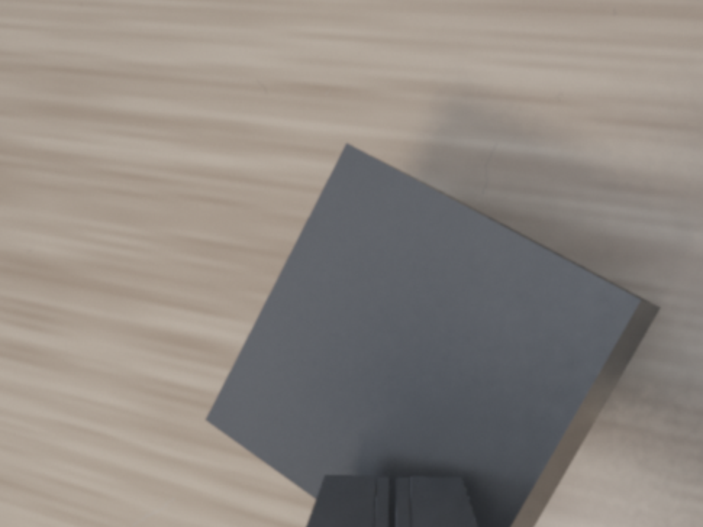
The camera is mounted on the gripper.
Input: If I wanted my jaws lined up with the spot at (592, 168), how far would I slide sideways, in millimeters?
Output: 46 to the right
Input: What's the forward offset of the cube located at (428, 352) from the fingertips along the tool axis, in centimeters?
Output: 1.2
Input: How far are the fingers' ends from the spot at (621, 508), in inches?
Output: 2.9
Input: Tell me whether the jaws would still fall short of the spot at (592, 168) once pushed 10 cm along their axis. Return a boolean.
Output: False
